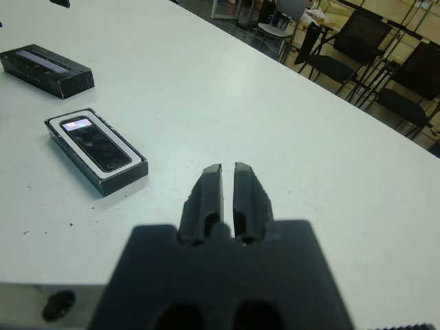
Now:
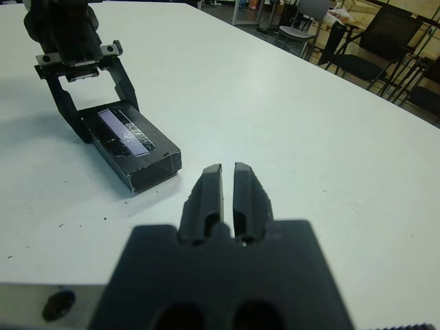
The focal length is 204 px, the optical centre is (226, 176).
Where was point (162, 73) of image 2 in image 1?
[134, 71]
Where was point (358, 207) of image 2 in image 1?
[318, 207]
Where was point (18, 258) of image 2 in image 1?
out of view
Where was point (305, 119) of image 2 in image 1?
[275, 123]
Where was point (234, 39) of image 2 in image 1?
[209, 38]
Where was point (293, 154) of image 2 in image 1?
[262, 157]
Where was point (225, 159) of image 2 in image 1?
[197, 162]
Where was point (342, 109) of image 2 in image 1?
[310, 113]
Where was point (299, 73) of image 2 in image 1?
[272, 76]
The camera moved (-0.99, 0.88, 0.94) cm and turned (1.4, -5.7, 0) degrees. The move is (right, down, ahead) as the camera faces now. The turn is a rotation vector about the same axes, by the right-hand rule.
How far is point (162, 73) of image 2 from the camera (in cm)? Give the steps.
In image 1: (134, 71)
Lens distortion: small
Corrected for the turn = (134, 71) rotated by (-1.4, 5.7, 0) degrees = (158, 81)
Disparity in y = 81 - 73 = 8 px, too small to triangulate
Estimated depth: about 34.2 cm
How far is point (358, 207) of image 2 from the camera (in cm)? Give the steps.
In image 1: (318, 207)
Lens distortion: small
Corrected for the turn = (318, 207) rotated by (-1.4, 5.7, 0) degrees = (344, 214)
Disparity in x = 344 - 358 = -14 px
Pixels from centre = 344 - 226 = 118 px
Depth = (focal length * move right - pixels from centre * move ahead) / disparity = (204 * (-0.99) - 118 * 0.94) / (-14) = (-201.96 - 110.92) / (-14) = -312.88 / (-14) = 22.3 cm
